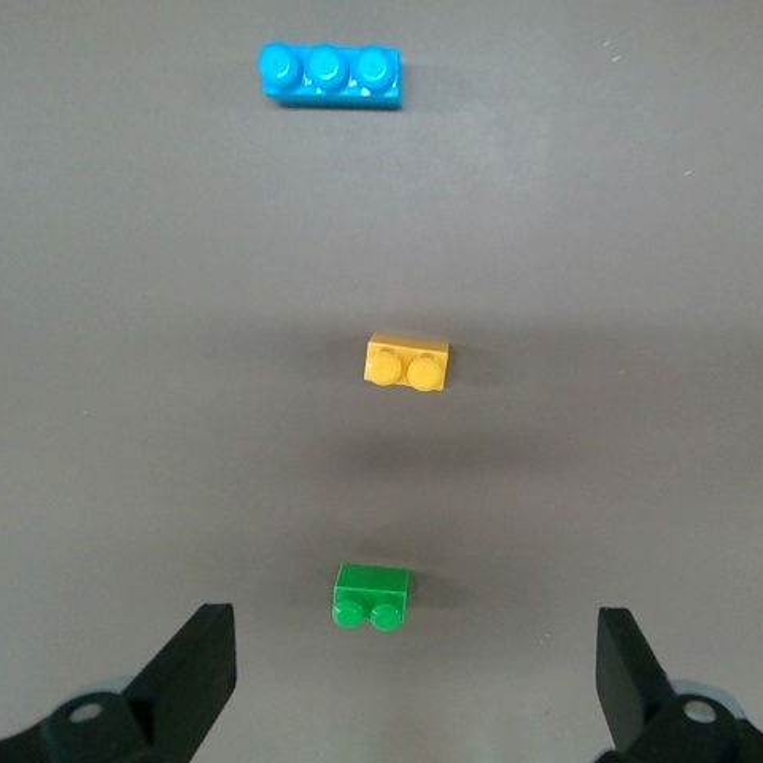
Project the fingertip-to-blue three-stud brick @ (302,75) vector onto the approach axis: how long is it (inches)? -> 11
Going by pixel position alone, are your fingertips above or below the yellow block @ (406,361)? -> below
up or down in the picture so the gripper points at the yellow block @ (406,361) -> up
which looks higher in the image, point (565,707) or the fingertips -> the fingertips
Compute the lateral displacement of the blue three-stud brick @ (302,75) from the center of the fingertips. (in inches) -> 4 left
